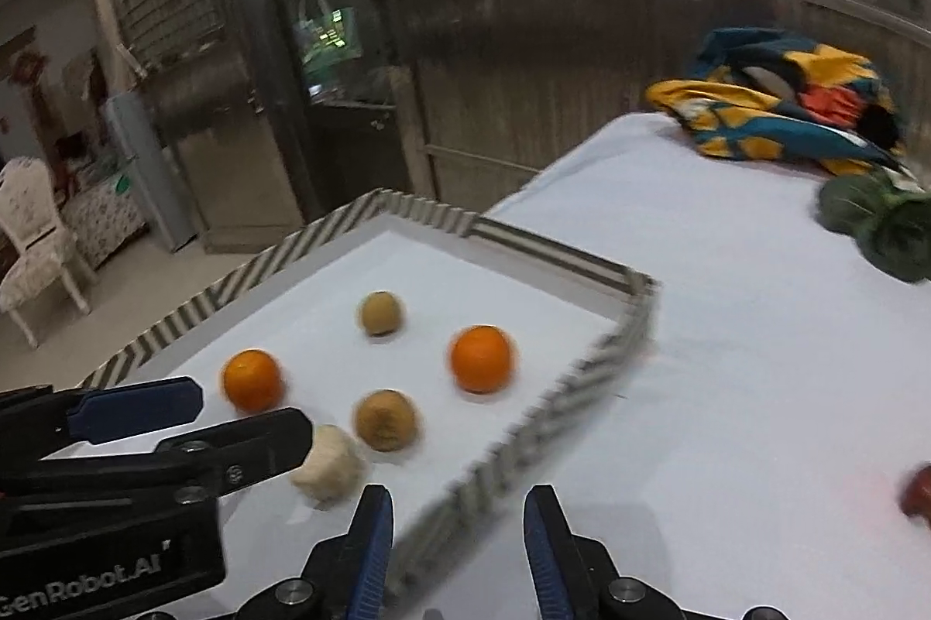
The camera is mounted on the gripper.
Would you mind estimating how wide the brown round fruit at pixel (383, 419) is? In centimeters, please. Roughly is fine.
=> Approx. 3 centimeters.
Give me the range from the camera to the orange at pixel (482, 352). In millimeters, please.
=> Approx. 215 millimeters.
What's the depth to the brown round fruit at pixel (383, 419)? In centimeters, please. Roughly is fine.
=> Approx. 20 centimeters.
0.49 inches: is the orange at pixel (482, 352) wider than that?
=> Yep.
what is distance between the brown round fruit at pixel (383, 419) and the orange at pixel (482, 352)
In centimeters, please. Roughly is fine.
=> Approx. 5 centimeters.
